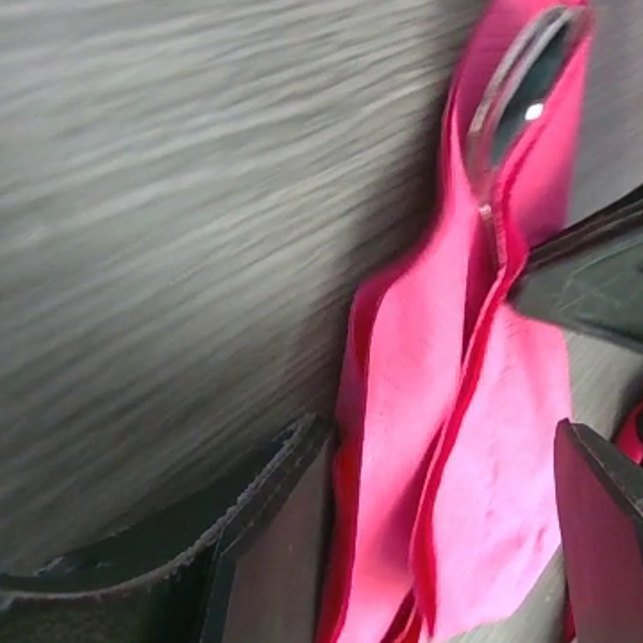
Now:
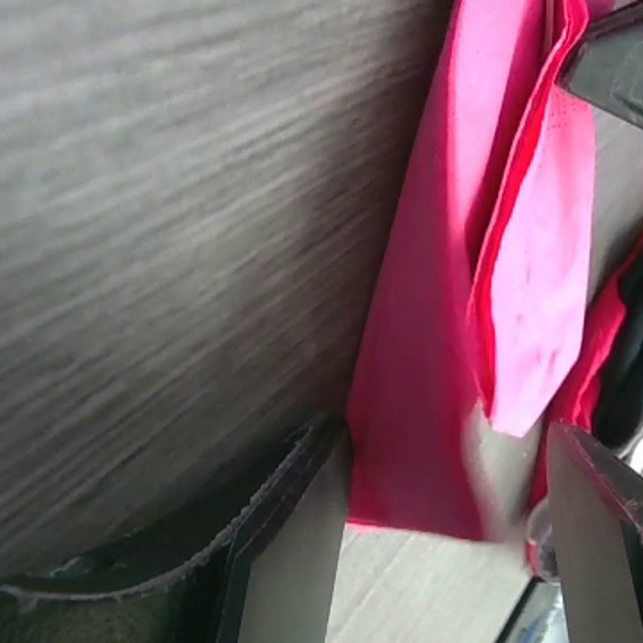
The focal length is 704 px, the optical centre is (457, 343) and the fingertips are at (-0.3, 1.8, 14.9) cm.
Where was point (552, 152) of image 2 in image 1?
[517, 355]
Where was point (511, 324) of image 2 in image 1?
[478, 523]
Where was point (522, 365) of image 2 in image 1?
[497, 555]
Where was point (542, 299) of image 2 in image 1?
[517, 488]
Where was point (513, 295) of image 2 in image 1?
[475, 500]
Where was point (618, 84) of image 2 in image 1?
[563, 305]
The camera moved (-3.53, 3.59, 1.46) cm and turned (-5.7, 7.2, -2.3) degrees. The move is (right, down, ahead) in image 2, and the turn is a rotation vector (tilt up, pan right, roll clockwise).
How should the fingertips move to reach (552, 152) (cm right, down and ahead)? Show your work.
Same point in image 1: (517, 355)
Lens distortion: small
With the camera's turn undone = (517, 355) rotated by (5.7, -7.2, 2.3) degrees = (429, 285)
Disparity in y = 285 − 152 = 133 px
Pixels from centre = 285 − 343 = -58 px
Depth = (focal length × move down − pixels from centre × move ahead) ÷ disparity = (704 × 3.59 − (-58) × 1.46) ÷ 133 = (2527.36 − (-84.68)) ÷ 133 = 2612.04 ÷ 133 = 19.6 cm
Right of the camera = (x − centre x) × depth ÷ focal length = (552 − 457) × 19.6 ÷ 704 = 2.6 cm
Down from the camera = (y − centre y) × depth ÷ focal length = (152 − 343) × 19.6 ÷ 704 = -5.3 cm
Offset = (right, down, depth) − fingertips = (2.6, -5.3, 19.6) − (-0.3, 1.8, 14.9) = (2.9, -7.1, 4.7) cm
Would the fingertips close on that exact spot? no
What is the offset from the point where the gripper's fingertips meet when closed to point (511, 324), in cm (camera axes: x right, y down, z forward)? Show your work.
Same point in image 1: (478, 523)
Lens distortion: small
With the camera's turn undone = (478, 523) rotated by (5.7, -7.2, 2.3) degrees = (384, 450)
Disparity in x = 384 − 511 = -127 px
Pixels from centre = 384 − 457 = -73 px
Depth = (focal length × move right − pixels from centre × move ahead) ÷ disparity = (704 × (-3.53) − (-73) × 1.46) ÷ (-127) = (-2485.12 − (-106.58)) ÷ (-127) = -2378.54 ÷ (-127) = 18.7 cm
Right of the camera = (x − centre x) × depth ÷ focal length = (511 − 457) × 18.7 ÷ 704 = 1.4 cm
Down from the camera = (y − centre y) × depth ÷ focal length = (324 − 343) × 18.7 ÷ 704 = -0.5 cm
Offset = (right, down, depth) − fingertips = (1.4, -0.5, 18.7) − (-0.3, 1.8, 14.9) = (1.7, -2.3, 3.8) cm
Would the fingertips close on that exact spot? no
